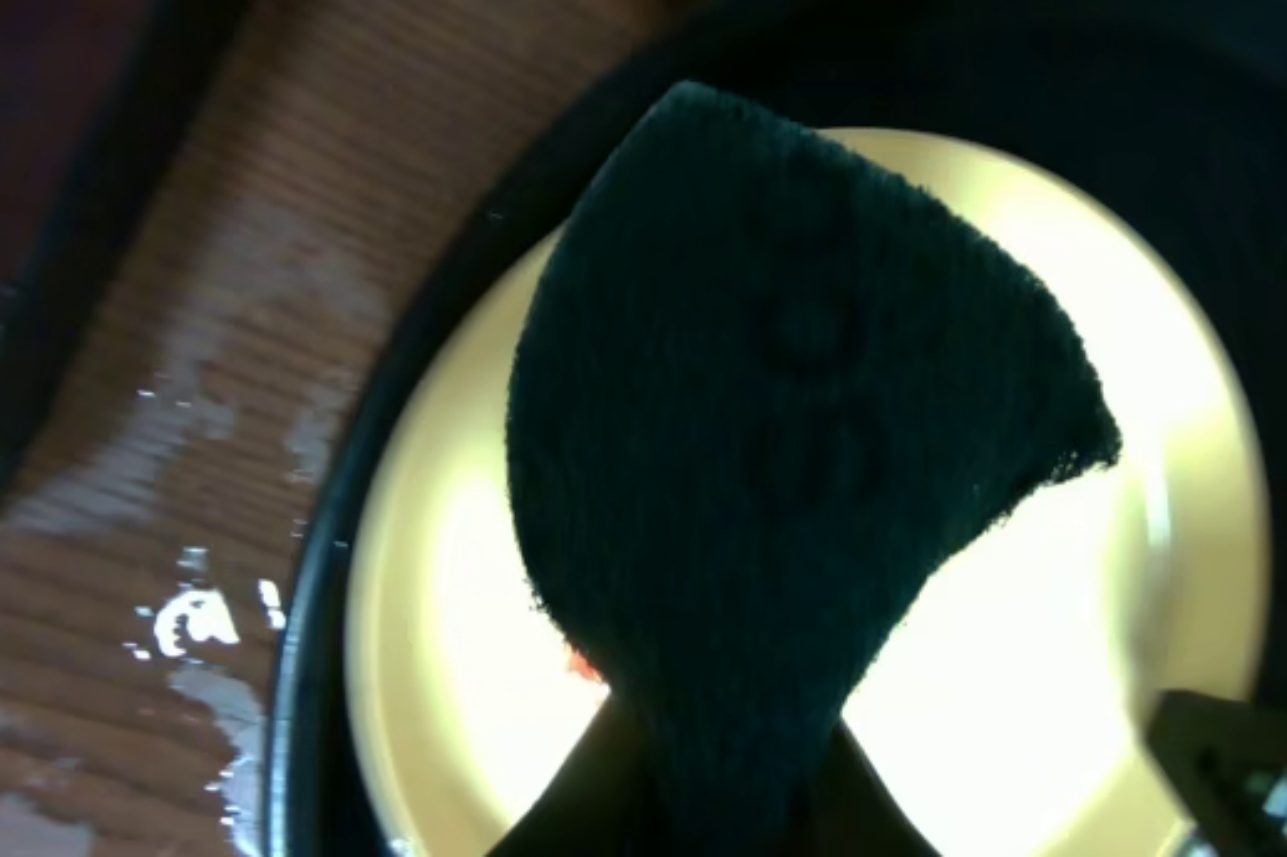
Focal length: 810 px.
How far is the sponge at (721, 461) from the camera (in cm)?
7.7
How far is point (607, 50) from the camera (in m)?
0.16
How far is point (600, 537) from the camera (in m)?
0.07
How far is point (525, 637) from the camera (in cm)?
16.4
